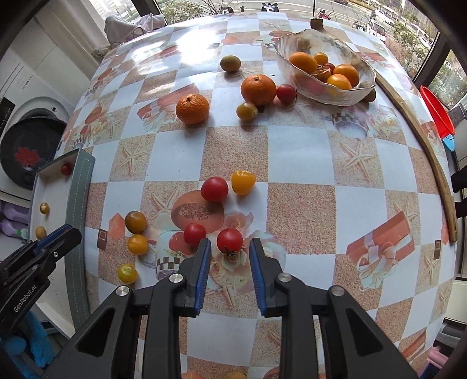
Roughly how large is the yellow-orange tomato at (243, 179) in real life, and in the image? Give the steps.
True span ≈ 2.1 cm
Edge pixels: (243, 170), (243, 195)
Apparent span = 195 - 170 = 25 px
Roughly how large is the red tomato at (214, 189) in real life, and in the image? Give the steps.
True span ≈ 2.3 cm
Edge pixels: (201, 189), (228, 189)
Apparent span = 228 - 201 = 27 px
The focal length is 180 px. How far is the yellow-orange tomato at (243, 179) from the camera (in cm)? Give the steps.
Depth = focal length · true span / apparent span = 180 · 2.1 / 25 = 15.1 cm
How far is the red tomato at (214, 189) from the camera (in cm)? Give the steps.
Depth = focal length · true span / apparent span = 180 · 2.3 / 27 = 15.3 cm
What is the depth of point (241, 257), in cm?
15.1
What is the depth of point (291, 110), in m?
0.174
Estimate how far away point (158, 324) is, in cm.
4.6
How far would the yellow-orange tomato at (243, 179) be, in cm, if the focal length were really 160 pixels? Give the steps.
Depth = focal length · true span / apparent span = 160 · 2.1 / 25 = 13.4 cm
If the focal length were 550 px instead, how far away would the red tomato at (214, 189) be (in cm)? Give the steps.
Depth = focal length · true span / apparent span = 550 · 2.3 / 27 = 46.9 cm
